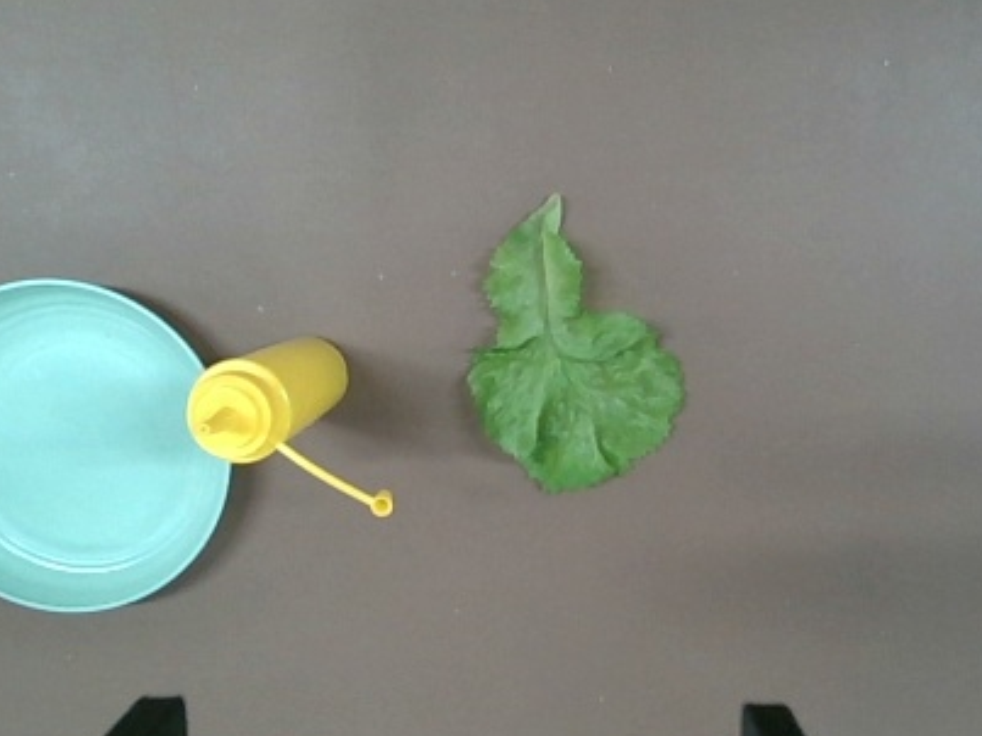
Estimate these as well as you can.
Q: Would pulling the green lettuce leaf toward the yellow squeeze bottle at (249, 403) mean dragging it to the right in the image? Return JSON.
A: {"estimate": "no"}
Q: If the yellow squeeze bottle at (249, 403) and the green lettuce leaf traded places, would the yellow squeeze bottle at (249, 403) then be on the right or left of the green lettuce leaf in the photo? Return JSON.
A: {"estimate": "right"}
